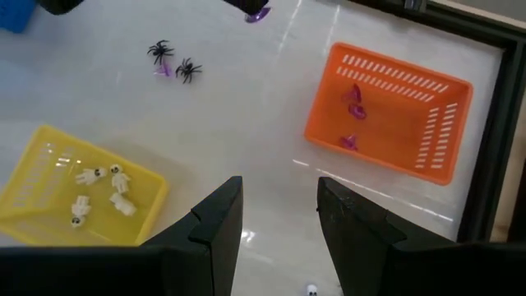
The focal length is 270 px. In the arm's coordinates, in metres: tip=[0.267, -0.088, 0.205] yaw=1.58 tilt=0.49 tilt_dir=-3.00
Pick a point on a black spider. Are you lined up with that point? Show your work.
Black spider: at (186, 68)
Spot straight below the gripper: (283, 184)
Gap right in the picture ≈ -0.121 m
Gap up in the picture ≈ 0.145 m
Picture right, in the arm's axes = (cos(yaw), sin(yaw)) = (cos(1.58), sin(1.58)) = (-0.009, 1.000)
Picture up, in the arm's axes = (-sin(yaw), cos(yaw)) = (-1.000, -0.009)
Move = gap right × picture right + gap up × picture up = -0.121 × (-0.009, 1.000) + 0.145 × (-1.000, -0.009) = (-0.144, -0.122) m
Target = tip + move = (0.267, -0.088) + (-0.144, -0.122) = (0.123, -0.210) m
Distance to move = √((-0.144)² + (-0.122)²) = 0.189 m
Lined up (within 0.02 m)? 0.189 ≥ 0.02, so no
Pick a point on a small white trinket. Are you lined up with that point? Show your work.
Small white trinket: at (119, 179)
Spot straight below the gripper: (283, 184)
Gap right in the picture ≈ -0.191 m
Gap up in the picture ≈ 0.006 m
Picture right, in the arm's axes = (cos(yaw), sin(yaw)) = (cos(1.58), sin(1.58)) = (-0.009, 1.000)
Picture up, in the arm's axes = (-sin(yaw), cos(yaw)) = (-1.000, -0.009)
Move = gap right × picture right + gap up × picture up = -0.191 × (-0.009, 1.000) + 0.006 × (-1.000, -0.009) = (-0.004, -0.191) m
Target = tip + move = (0.267, -0.088) + (-0.004, -0.191) = (0.263, -0.279) m
Distance to move = √((-0.004)² + (-0.191)²) = 0.191 m
Lined up (within 0.02 m)? 0.191 ≥ 0.02, so no
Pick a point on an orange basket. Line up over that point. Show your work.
Orange basket: at (388, 117)
Spot straight below the gripper: (283, 184)
Gap right in the picture ≈ 0.129 m
Gap up in the picture ≈ 0.080 m
Picture right, in the arm's axes = (cos(yaw), sin(yaw)) = (cos(1.58), sin(1.58)) = (-0.009, 1.000)
Picture up, in the arm's axes = (-sin(yaw), cos(yaw)) = (-1.000, -0.009)
Move = gap right × picture right + gap up × picture up = 0.129 × (-0.009, 1.000) + 0.080 × (-1.000, -0.009) = (-0.081, 0.128) m
Target = tip + move = (0.267, -0.088) + (-0.081, 0.128) = (0.186, 0.040) m
Distance to move = √((-0.081)² + 0.128²) = 0.151 m
Lined up already (within 0.02 m)? 0.151 ≥ 0.02, so no
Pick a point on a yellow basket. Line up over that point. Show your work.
Yellow basket: at (43, 190)
Spot straight below the gripper: (283, 184)
Gap right in the picture ≈ -0.273 m
Gap up in the picture ≈ -0.006 m
Picture right, in the arm's axes = (cos(yaw), sin(yaw)) = (cos(1.58), sin(1.58)) = (-0.009, 1.000)
Picture up, in the arm's axes = (-sin(yaw), cos(yaw)) = (-1.000, -0.009)
Move = gap right × picture right + gap up × picture up = -0.273 × (-0.009, 1.000) + (-0.006) × (-1.000, -0.009) = (0.008, -0.273) m
Target = tip + move = (0.267, -0.088) + (0.008, -0.273) = (0.275, -0.361) m
Distance to move = √(0.008² + (-0.273)²) = 0.273 m
Lined up already (within 0.02 m)? 0.273 ≥ 0.02, so no
